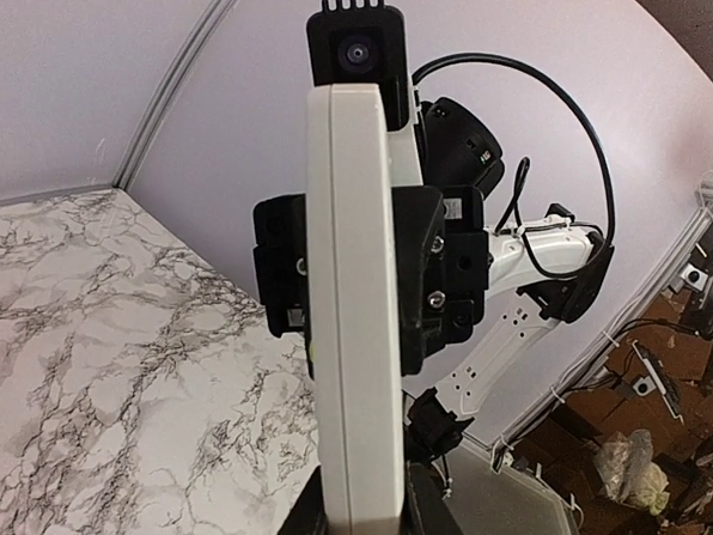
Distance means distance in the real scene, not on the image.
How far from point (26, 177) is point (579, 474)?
2.411m

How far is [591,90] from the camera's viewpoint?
613mm

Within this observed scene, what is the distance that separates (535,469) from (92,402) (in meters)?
0.940

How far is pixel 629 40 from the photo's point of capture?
571mm

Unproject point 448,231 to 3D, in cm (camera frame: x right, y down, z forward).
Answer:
(4.0, -1.6, 17.3)

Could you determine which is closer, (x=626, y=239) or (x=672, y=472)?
(x=626, y=239)

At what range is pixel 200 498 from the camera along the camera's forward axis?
353 millimetres

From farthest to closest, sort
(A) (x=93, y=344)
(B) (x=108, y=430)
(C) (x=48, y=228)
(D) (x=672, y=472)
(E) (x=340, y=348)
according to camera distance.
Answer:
(D) (x=672, y=472), (C) (x=48, y=228), (A) (x=93, y=344), (B) (x=108, y=430), (E) (x=340, y=348)

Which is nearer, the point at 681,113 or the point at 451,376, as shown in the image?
the point at 451,376

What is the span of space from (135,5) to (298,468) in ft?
2.473

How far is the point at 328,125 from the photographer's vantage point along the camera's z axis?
74 millimetres

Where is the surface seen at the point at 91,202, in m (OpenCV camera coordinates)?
(-0.498, -0.122, 0.642)

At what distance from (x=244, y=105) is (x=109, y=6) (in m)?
0.329

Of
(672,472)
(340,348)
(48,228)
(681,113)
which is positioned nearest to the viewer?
(340,348)

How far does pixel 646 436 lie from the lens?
5.229 ft

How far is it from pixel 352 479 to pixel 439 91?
71.2 centimetres

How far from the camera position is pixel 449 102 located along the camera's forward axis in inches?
8.95

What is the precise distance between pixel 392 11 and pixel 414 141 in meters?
0.054

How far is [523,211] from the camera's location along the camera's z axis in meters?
0.689

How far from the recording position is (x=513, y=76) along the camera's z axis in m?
0.638

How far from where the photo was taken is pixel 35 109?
1.511 feet

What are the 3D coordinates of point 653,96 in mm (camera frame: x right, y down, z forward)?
(574, -334, 588)

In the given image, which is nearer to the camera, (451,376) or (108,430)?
(108,430)
